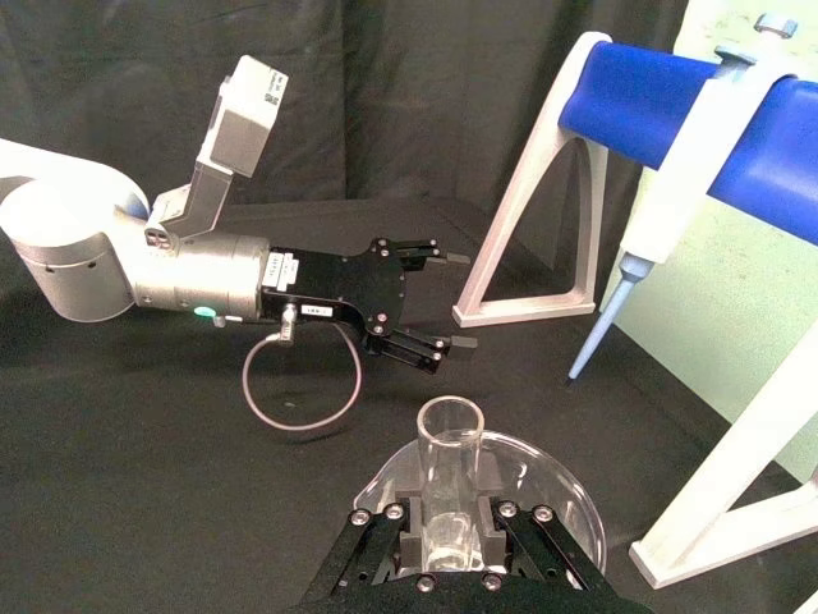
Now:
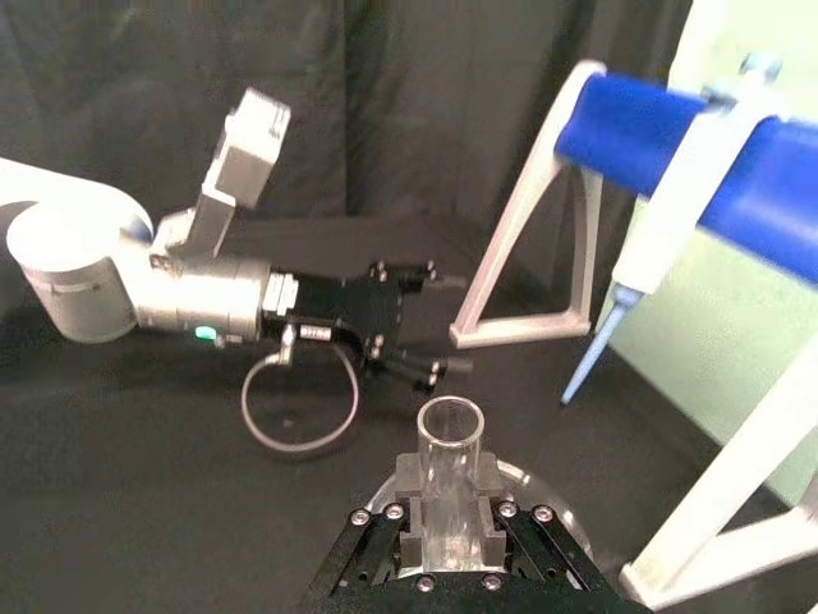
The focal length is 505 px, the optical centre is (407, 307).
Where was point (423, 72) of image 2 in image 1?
[423, 49]
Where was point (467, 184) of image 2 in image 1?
[468, 165]
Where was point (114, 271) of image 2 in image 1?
[109, 248]
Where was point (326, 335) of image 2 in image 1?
[327, 314]
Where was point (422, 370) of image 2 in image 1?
[426, 348]
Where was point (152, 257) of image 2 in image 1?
[148, 233]
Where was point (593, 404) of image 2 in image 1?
[599, 383]
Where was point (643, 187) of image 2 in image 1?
[650, 158]
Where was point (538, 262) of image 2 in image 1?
[541, 243]
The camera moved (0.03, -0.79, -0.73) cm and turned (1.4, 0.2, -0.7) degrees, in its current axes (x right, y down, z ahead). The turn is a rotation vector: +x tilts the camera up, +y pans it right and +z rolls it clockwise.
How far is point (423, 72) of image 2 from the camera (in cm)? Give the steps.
Same point in image 1: (423, 49)
Lens distortion: small
Without the rotation = (423, 49) rotated by (-1.4, -0.2, 0.7) degrees = (424, 65)
Disparity in y = 65 - 72 = -7 px, too small to triangulate
Estimated depth ≈ 70.6 cm
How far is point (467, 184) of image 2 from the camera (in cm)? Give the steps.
Same point in image 1: (468, 165)
Lens distortion: small
Without the rotation = (468, 165) rotated by (-1.4, -0.2, 0.7) degrees = (467, 179)
Disparity in y = 179 - 184 = -5 px, too small to triangulate
Estimated depth ≈ 82.1 cm
